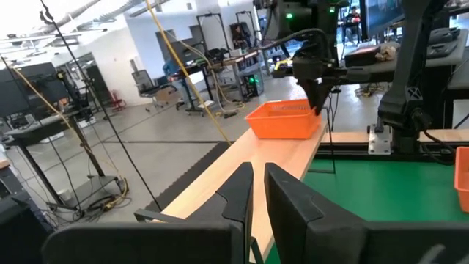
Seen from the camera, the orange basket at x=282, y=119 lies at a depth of 20 inches.
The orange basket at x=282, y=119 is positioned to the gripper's right.
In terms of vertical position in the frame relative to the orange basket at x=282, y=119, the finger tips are further down.
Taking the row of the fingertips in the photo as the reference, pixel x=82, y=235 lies below it.
